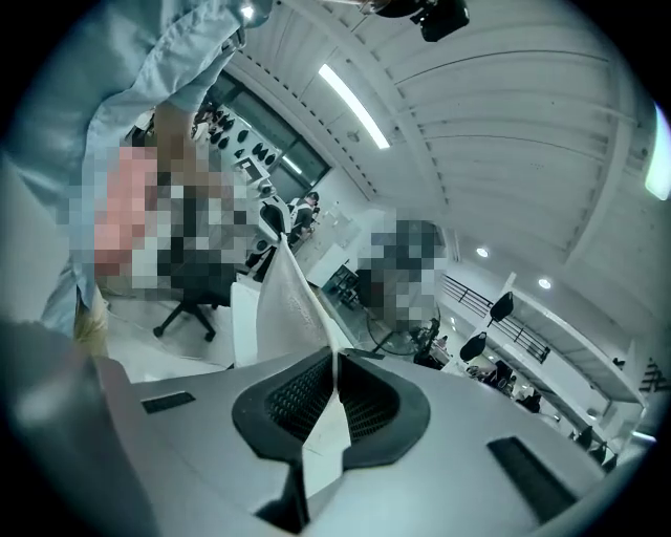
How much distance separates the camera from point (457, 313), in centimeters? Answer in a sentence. Point (457, 313) is at a depth of 577.1 centimeters.
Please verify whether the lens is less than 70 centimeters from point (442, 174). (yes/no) No
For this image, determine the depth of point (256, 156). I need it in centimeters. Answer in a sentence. Along the camera's viewing axis, point (256, 156) is 251.8 centimeters out.
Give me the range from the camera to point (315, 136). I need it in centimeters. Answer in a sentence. The range from the camera to point (315, 136) is 248.4 centimeters.
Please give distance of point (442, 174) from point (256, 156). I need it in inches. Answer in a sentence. From point (442, 174) to point (256, 156) it is 128.8 inches.
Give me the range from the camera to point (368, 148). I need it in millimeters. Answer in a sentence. In this image, the depth of point (368, 148) is roughly 2305 millimeters.
